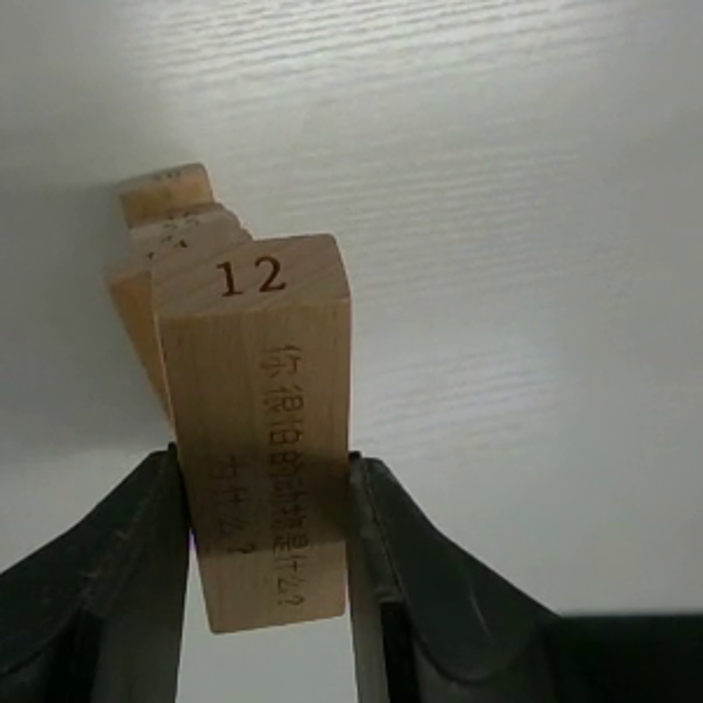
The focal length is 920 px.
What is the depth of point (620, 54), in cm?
27.0
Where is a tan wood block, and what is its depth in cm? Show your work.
Pixel: (171, 190)
Opposite edges: (123, 206), (208, 181)
Size in the image = sqrt((208 - 123)**2 + (206 - 181)**2) = 89 px
Real size ~ 2.4 cm
Depth = focal length * real size / size in the image = 920 * 2.4 / 89 = 24.8 cm
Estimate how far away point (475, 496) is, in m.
0.315
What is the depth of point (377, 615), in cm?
8.0
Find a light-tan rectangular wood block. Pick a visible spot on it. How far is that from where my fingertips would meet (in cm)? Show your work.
Where the fingertips would meet: at (266, 470), depth ~ 14.9 cm
Light-tan rectangular wood block: at (255, 318), depth ~ 11.6 cm
Ahead = object depth - fingertip depth = 11.6 - 14.9 = -3.3 cm
Right of the fingertips ~ 0.0 cm
Down from the fingertips ~ -2.3 cm
Total distance = sqrt(ahead**2 + right**2 + down**2) = sqrt((-3.3)**2 + 0.0**2 + (-2.3)**2) = 4.0 cm
